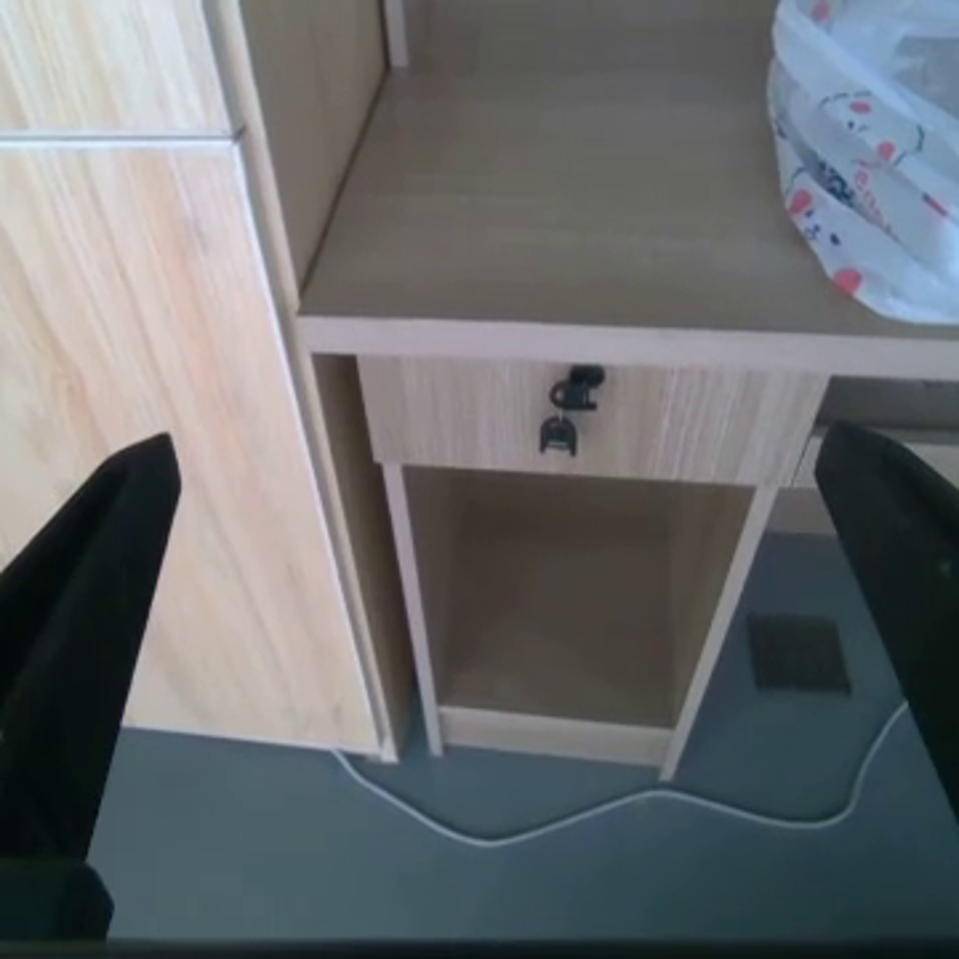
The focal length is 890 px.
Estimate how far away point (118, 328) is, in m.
0.54
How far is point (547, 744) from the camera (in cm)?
99.8
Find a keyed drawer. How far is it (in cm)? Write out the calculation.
Location: (683, 424)
Opposite edges: (369, 408), (808, 430)
Apparent span = sqrt((808 - 369)**2 + (430 - 408)**2) = 440 px
Physical span ~ 27.9 cm
Depth = focal length * physical span / apparent span = 890 * 27.9 / 440 = 56.4 cm
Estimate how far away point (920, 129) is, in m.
0.45
